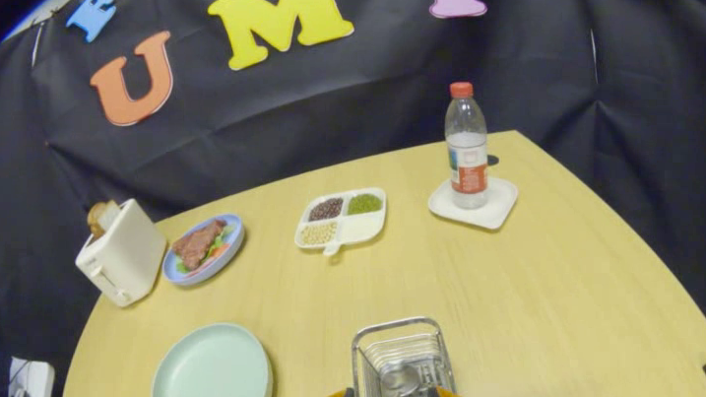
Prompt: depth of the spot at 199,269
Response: approx. 53.8 cm

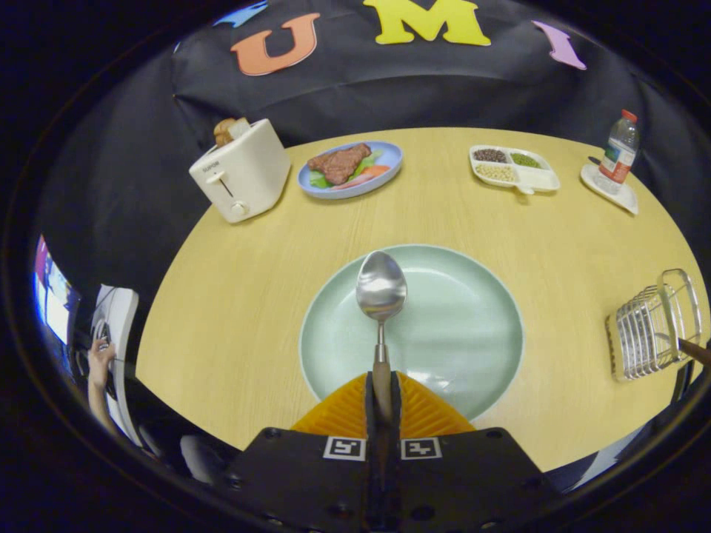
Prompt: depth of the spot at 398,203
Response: approx. 35.2 cm

